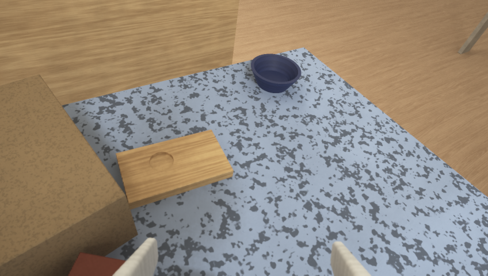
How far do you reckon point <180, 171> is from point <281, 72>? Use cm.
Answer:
24.1 centimeters
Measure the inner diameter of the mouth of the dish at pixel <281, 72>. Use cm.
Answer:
6.6 centimeters
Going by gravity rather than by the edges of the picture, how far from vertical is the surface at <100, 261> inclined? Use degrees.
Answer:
90 degrees
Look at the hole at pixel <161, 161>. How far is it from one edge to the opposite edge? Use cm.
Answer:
2.6 centimeters
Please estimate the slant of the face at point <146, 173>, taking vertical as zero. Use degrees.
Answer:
90 degrees
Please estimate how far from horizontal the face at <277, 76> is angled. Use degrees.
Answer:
0 degrees
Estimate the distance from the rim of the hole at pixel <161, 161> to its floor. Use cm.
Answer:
0.4 centimeters
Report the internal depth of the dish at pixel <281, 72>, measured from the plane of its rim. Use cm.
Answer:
2.1 centimeters
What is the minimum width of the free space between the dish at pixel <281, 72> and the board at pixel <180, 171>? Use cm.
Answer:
11.1 centimeters
